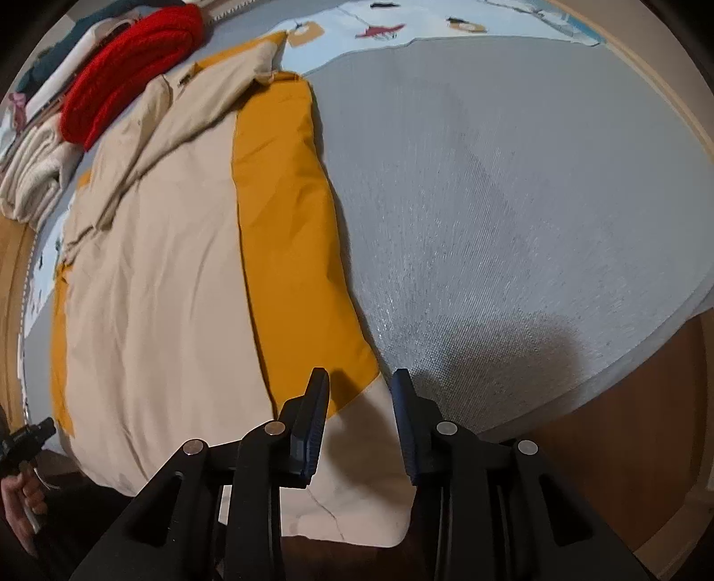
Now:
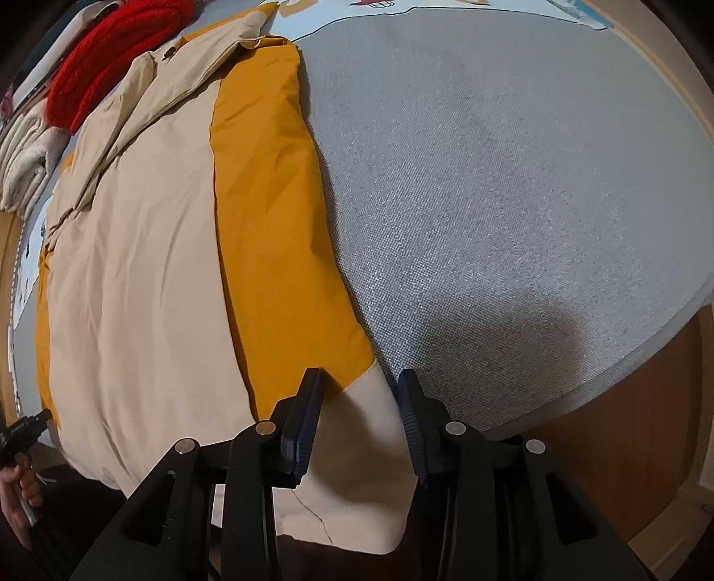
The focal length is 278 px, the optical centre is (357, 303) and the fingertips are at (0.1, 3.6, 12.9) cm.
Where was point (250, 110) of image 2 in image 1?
[269, 147]
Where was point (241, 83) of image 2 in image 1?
[257, 118]
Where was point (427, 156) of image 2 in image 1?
[428, 193]
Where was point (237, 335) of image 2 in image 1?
[261, 352]
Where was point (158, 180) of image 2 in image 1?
[182, 208]
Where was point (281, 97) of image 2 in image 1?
[298, 138]
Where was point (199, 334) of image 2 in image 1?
[227, 353]
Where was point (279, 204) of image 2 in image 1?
[299, 238]
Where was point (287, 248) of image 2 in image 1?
[306, 276]
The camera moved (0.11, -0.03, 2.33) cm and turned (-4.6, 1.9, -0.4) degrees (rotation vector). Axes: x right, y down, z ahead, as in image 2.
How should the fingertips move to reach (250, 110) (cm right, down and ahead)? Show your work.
Same point in image 1: (269, 147)
Lens distortion: too large to triangulate
Estimated depth ≈ 16.0 cm
Right of the camera ≈ -8.1 cm
Down from the camera ≈ -14.5 cm
From the fingertips = (right, down, depth) - fingertips = (-8.1, -14.5, 16.0) - (0.1, 3.6, 12.9) = (-8.2, -18.1, 3.1) cm
Between the fingers? no
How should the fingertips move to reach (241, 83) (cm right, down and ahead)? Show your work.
Same point in image 1: (257, 118)
Lens distortion: too large to triangulate
Estimated depth ≈ 17.2 cm
Right of the camera ≈ -10.4 cm
Down from the camera ≈ -19.5 cm
From the fingertips = (right, down, depth) - fingertips = (-10.4, -19.5, 17.2) - (0.1, 3.6, 12.9) = (-10.5, -23.1, 4.3) cm
Between the fingers? no
